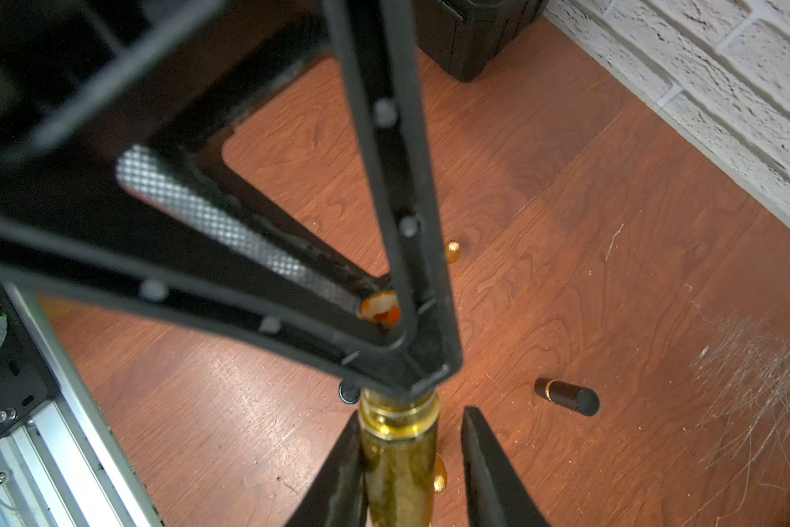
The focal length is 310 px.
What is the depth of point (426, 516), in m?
0.086
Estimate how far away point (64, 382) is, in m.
0.306
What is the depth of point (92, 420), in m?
0.300
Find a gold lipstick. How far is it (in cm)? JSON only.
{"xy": [400, 463], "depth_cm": 7.5}
